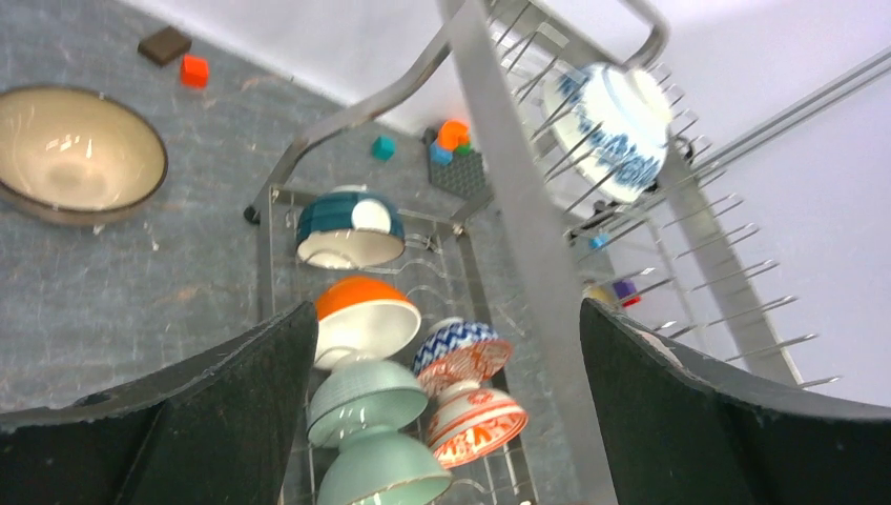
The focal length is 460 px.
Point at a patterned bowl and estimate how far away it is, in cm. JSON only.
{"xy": [465, 352], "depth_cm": 48.3}
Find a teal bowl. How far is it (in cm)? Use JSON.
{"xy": [385, 472], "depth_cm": 34.6}
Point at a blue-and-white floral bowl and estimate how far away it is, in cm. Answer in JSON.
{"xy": [614, 97], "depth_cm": 31.2}
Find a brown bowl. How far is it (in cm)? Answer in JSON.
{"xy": [82, 147], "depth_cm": 42.3}
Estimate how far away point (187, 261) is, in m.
0.462
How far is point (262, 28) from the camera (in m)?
0.640
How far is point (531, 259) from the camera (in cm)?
21.6
